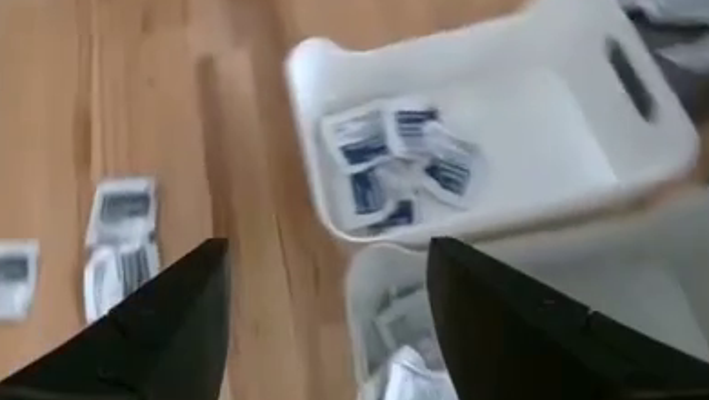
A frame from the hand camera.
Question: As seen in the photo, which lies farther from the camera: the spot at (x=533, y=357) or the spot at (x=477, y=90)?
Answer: spot at (x=477, y=90)

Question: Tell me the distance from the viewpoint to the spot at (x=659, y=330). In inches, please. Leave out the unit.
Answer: 13.9

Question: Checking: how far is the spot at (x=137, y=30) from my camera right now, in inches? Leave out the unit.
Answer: 18.6

